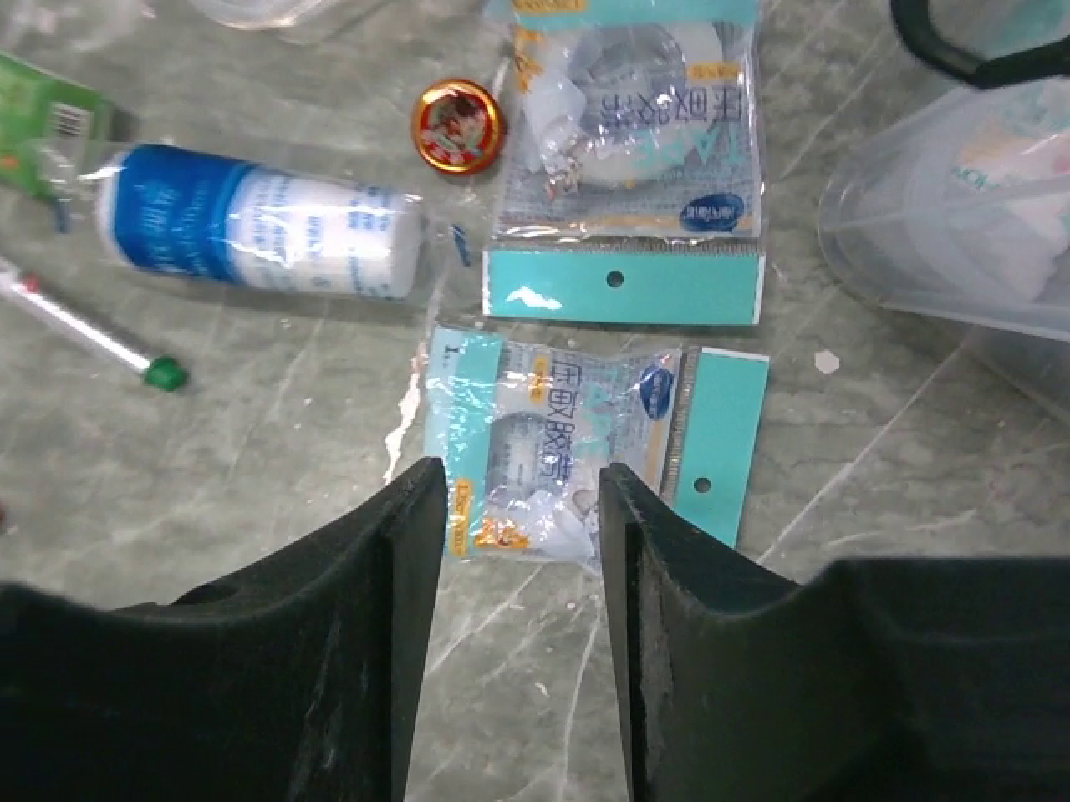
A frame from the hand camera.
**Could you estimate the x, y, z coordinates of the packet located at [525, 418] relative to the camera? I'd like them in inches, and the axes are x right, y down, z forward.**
(-0.3, 0.3, 7.6)

